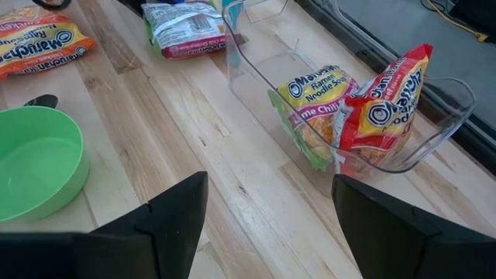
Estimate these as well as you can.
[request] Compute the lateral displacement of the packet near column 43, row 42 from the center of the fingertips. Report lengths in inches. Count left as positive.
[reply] 11.1
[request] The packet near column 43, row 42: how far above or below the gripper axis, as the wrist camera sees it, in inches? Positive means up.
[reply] 2.5
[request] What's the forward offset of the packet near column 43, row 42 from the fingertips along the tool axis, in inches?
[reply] 10.3
